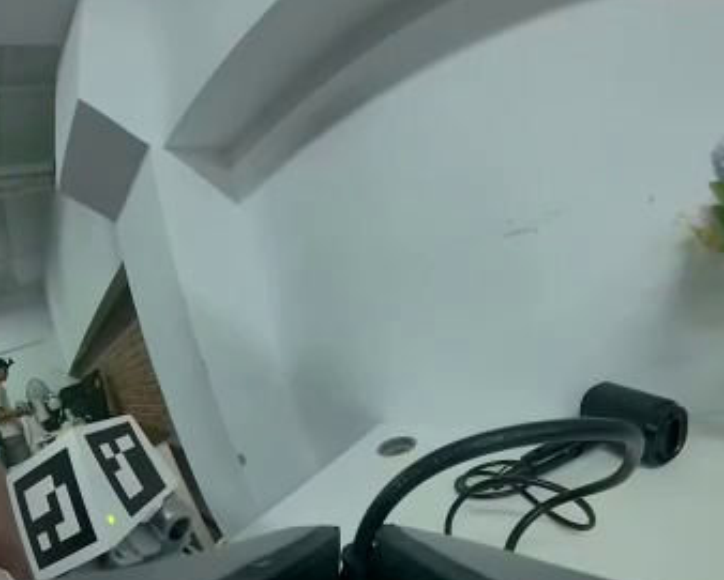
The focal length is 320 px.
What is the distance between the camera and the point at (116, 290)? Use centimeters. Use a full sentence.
Looking through the camera, the point at (116, 290) is about 137.8cm away.

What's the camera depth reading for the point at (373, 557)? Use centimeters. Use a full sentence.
The point at (373, 557) has a depth from the camera of 8.3cm.

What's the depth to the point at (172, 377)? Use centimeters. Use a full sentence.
The camera is separated from the point at (172, 377) by 78.3cm.

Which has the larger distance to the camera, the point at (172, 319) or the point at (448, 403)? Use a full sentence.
For the point at (172, 319) versus the point at (448, 403), the deeper object is the point at (172, 319).

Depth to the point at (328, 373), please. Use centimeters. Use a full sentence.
The point at (328, 373) appears at a camera distance of 69.7cm.

